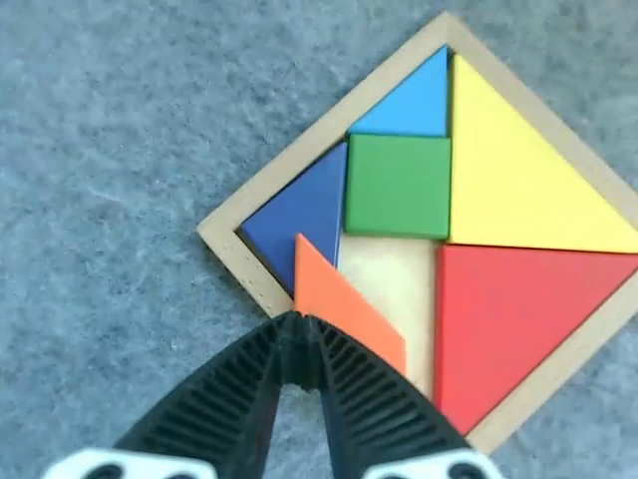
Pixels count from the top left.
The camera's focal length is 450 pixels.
**Question:** Tell me the width of the green square in the real world.
**Answer:** 3.5 cm

**Question:** Range to the blue triangle seen at (x=309, y=207)?
**Answer:** 15.5 cm

**Question:** Depth of the green square from the viewer?
**Answer:** 15.5 cm

**Question:** distance the blue triangle seen at (x=309, y=207) and the yellow triangle seen at (x=519, y=195)
**Answer:** 7.2 cm

